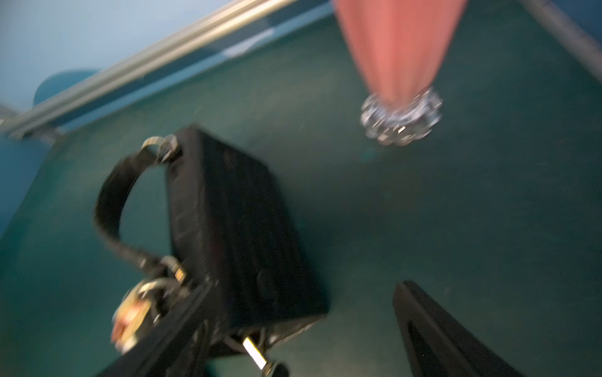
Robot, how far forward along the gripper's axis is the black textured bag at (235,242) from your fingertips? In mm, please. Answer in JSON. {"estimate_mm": 70}
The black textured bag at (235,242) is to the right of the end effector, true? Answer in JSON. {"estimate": false}
